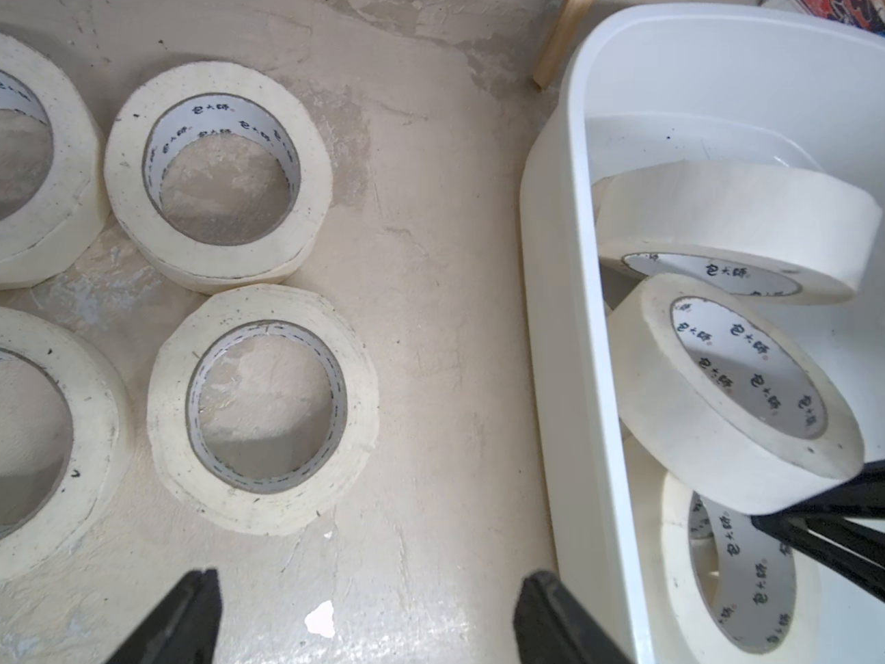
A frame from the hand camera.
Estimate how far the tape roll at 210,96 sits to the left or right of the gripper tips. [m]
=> 0.090 m left, roughly.
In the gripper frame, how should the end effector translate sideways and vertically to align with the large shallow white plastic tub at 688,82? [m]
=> It's 0.207 m right and 0.091 m up.
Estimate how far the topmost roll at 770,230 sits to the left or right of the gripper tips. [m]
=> 0.168 m right, roughly.
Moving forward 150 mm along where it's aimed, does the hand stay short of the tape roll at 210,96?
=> yes
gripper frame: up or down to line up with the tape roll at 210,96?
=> Move up.
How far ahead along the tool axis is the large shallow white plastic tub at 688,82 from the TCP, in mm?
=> I'd say 277 mm.
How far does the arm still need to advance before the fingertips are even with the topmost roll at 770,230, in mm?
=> Approximately 129 mm.
